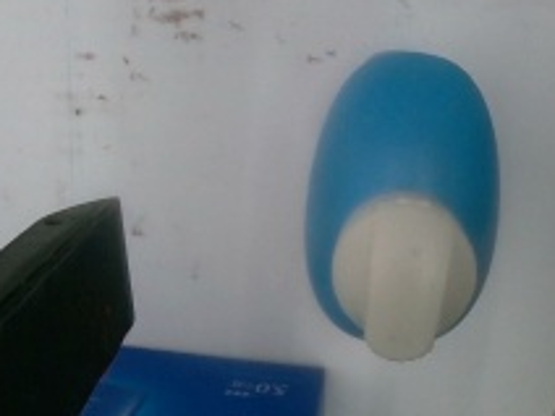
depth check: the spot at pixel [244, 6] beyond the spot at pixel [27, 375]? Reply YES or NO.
YES.
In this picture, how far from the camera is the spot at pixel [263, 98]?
319 millimeters.
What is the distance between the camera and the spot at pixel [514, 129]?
309 millimeters.
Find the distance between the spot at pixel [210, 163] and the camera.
329 millimeters.
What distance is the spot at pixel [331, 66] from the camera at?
313 millimeters.
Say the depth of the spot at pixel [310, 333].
347 millimeters.
